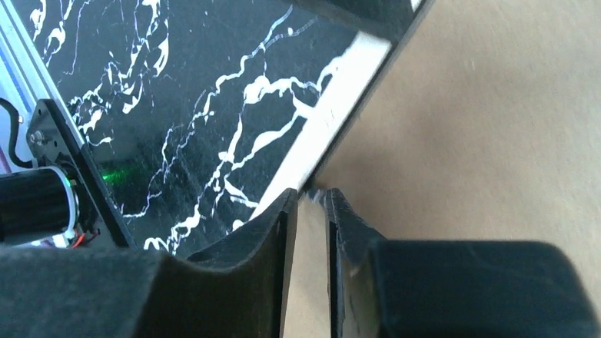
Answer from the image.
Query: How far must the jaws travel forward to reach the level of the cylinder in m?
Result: 0.067 m along the approach axis.
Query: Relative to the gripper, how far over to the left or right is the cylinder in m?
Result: Best guess: 0.231 m to the left.
